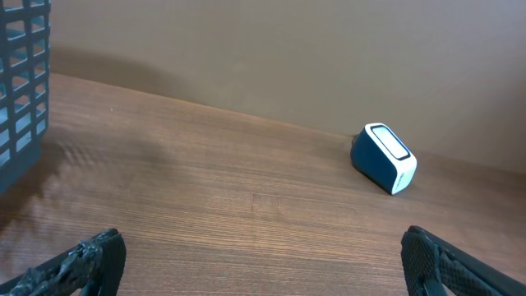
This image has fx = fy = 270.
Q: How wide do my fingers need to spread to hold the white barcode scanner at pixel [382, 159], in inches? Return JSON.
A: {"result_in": 3.7}
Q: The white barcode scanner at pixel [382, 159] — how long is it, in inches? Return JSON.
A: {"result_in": 5.3}
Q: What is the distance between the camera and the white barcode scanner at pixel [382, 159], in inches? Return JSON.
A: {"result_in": 19.0}
